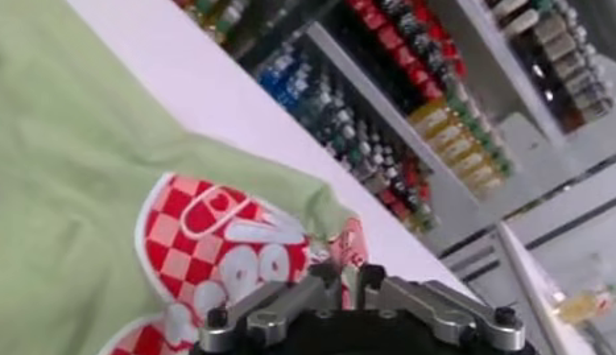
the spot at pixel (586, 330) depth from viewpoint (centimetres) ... 141
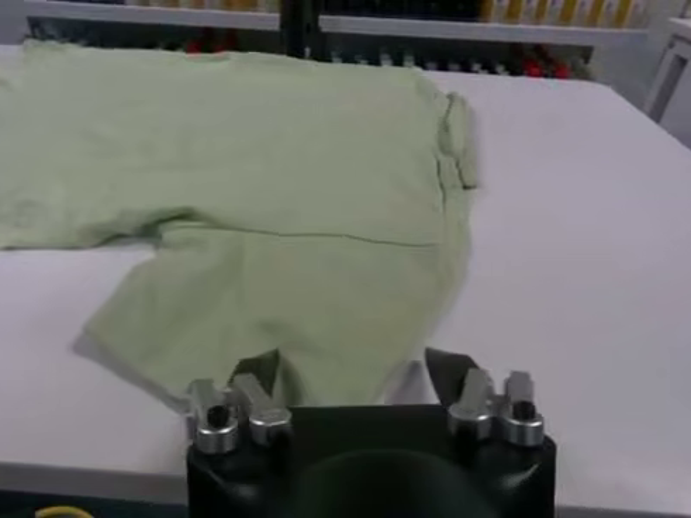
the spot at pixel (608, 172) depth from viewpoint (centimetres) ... 43
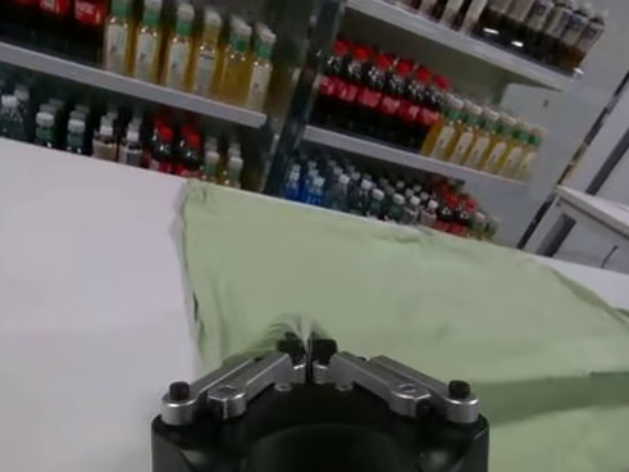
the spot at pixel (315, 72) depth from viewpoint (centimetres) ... 106
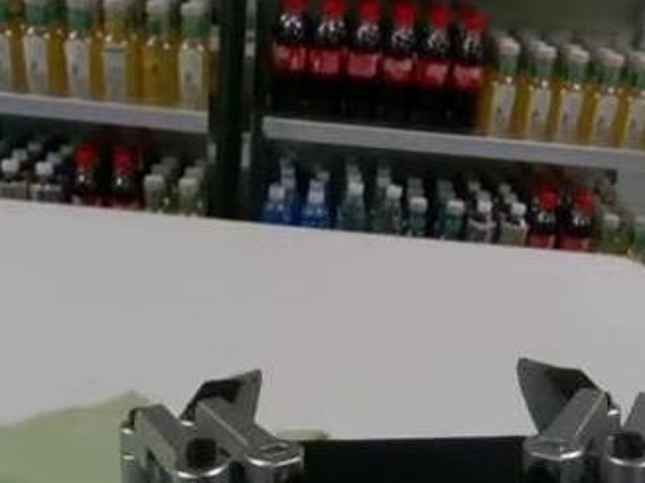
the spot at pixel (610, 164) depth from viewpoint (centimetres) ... 132
